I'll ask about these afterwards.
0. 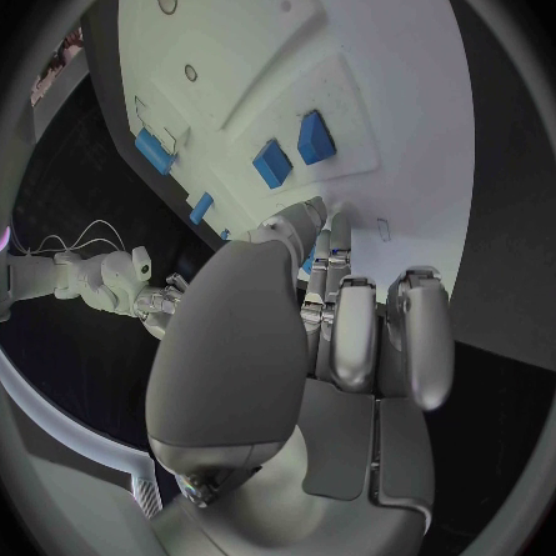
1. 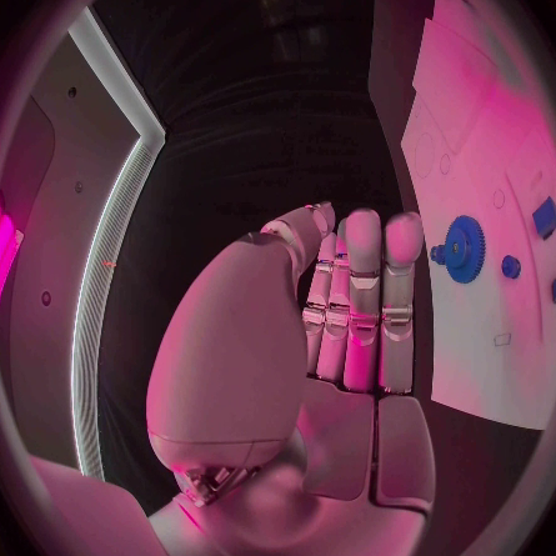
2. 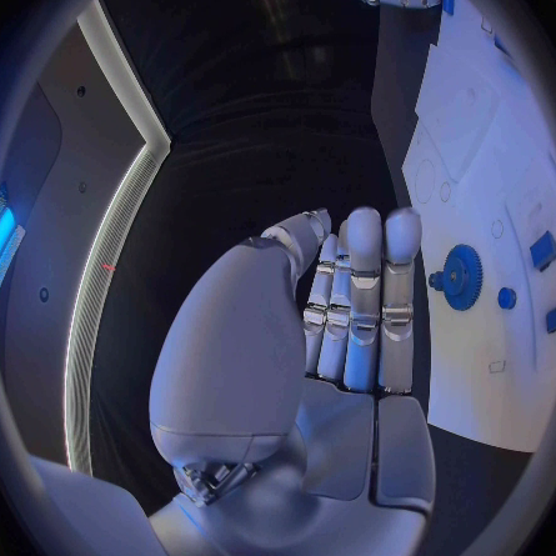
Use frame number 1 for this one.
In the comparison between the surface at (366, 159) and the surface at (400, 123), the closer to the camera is the surface at (400, 123).
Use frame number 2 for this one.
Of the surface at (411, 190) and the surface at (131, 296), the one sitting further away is the surface at (131, 296).
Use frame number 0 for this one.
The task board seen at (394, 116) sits 2 in from the camera.
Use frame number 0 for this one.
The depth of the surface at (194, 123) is 5 in.
